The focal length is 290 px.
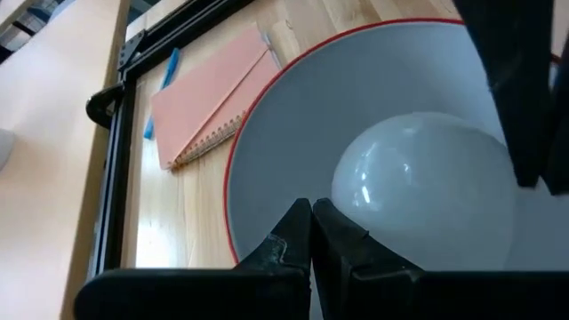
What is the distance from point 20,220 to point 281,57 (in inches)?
22.99

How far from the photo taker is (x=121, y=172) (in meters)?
0.386

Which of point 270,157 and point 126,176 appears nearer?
point 270,157

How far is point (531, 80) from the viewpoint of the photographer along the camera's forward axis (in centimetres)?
6.4

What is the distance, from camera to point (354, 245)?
68 mm

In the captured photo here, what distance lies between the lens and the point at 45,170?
1.866 ft

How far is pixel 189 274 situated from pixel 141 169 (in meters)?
0.388

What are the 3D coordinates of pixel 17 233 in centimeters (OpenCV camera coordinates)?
(-49.4, 13.0, 52.3)

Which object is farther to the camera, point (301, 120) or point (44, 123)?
point (44, 123)

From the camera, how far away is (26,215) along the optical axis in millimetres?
534

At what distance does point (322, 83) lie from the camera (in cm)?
15.6

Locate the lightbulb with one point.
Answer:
[427, 200]

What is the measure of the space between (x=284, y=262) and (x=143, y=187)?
0.354 m

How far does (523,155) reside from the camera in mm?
76

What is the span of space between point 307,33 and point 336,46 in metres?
0.197

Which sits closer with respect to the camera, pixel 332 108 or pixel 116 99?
pixel 332 108

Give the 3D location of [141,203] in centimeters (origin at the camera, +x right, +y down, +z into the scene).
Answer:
(-17.9, 5.0, 35.3)

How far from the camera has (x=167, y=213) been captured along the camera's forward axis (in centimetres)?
32.5
